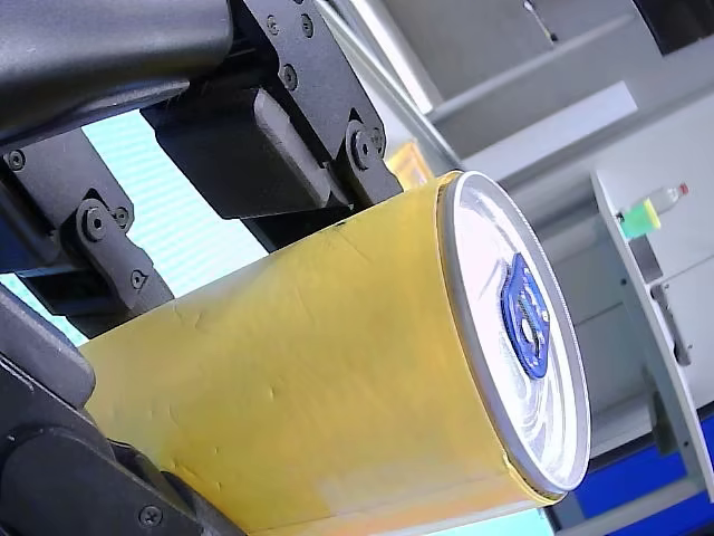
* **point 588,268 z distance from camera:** 7.0 ft
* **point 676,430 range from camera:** 4.9 ft
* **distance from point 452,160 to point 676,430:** 3.4 ft
